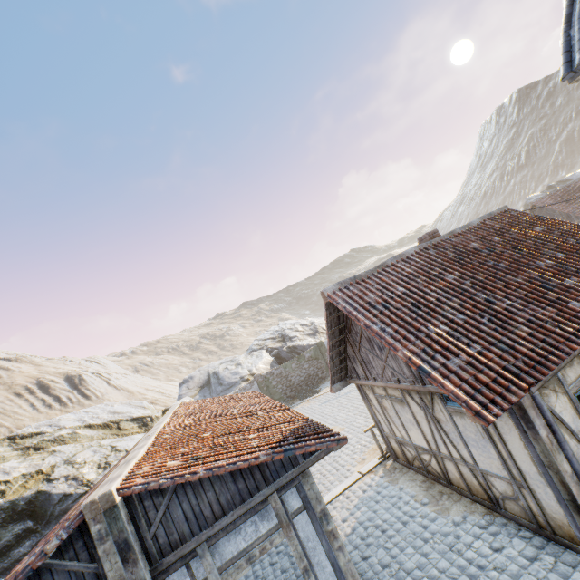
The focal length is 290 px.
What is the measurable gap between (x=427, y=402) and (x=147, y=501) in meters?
6.17

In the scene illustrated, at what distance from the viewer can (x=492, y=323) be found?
596 cm

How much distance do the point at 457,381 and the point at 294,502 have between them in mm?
3763

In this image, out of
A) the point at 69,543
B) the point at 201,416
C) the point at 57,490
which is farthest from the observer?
the point at 57,490

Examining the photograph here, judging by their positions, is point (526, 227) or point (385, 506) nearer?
point (385, 506)

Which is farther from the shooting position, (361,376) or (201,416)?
(201,416)

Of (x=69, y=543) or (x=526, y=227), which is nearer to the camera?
(x=69, y=543)

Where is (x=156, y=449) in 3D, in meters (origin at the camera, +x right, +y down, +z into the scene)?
(-3.19, 3.80, 6.93)

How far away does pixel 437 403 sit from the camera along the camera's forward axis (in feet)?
22.0

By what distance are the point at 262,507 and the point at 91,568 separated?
272 centimetres

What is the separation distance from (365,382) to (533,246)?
6010mm

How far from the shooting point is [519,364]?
5055mm

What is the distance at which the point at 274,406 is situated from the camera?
10656 millimetres

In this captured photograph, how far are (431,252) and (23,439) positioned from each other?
23.1 m

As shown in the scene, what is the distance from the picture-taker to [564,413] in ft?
16.1

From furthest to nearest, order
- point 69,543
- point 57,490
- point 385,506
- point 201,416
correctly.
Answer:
point 57,490 > point 201,416 > point 385,506 > point 69,543

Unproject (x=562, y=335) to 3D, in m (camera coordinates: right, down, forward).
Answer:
(5.12, 0.86, 5.46)

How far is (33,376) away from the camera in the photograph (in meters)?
42.4

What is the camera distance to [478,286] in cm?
696

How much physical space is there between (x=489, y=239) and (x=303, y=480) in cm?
822

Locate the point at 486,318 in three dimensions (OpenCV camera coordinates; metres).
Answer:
(4.10, 0.60, 6.06)

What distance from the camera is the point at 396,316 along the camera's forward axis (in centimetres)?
649

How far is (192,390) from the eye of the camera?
27172 mm
